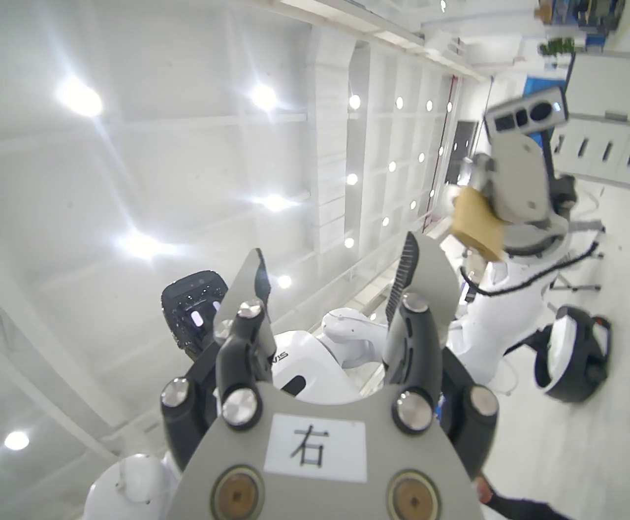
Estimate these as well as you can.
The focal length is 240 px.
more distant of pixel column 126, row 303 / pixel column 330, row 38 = Pixel column 330, row 38
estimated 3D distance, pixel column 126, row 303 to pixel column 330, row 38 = 4.93 metres
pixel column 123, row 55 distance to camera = 2.29 metres
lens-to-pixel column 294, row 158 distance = 4.09 metres
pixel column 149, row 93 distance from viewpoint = 2.57 metres
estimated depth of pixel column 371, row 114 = 4.73 metres
